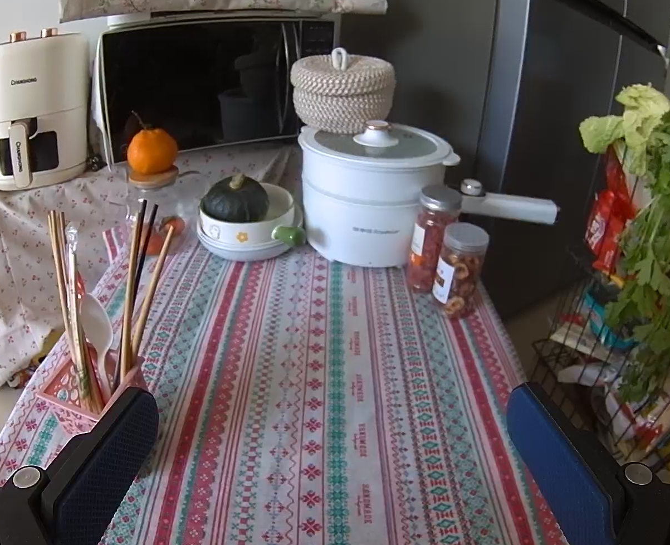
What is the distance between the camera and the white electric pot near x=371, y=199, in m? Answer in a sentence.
The distance between the lens and the white electric pot near x=371, y=199 is 0.564m.
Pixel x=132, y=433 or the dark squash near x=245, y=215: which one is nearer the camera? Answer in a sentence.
When pixel x=132, y=433 and the dark squash near x=245, y=215 are compared by distance to the camera, the closer is pixel x=132, y=433.
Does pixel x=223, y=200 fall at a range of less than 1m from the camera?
Yes.
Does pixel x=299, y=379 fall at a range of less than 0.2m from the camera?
No.
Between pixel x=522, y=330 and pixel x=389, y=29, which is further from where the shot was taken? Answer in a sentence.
Between pixel x=389, y=29 and pixel x=522, y=330, the more distant from the lens is pixel x=522, y=330.
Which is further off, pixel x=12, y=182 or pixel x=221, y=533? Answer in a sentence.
Of pixel x=12, y=182 and pixel x=221, y=533, the one farther from the camera is pixel x=12, y=182.
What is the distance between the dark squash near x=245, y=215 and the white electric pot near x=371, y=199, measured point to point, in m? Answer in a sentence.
The straight-line distance between the dark squash near x=245, y=215 and the white electric pot near x=371, y=199 is 0.193m.
